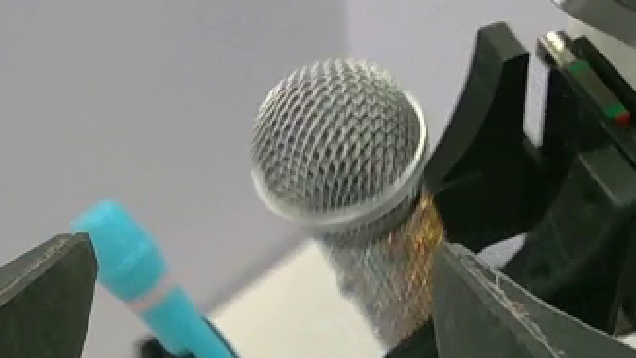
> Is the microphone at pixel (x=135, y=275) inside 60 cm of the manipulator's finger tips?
yes
